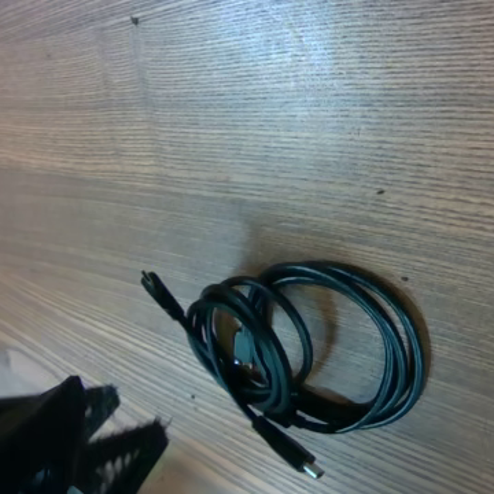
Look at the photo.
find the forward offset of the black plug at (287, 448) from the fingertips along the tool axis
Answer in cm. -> 12.7 cm
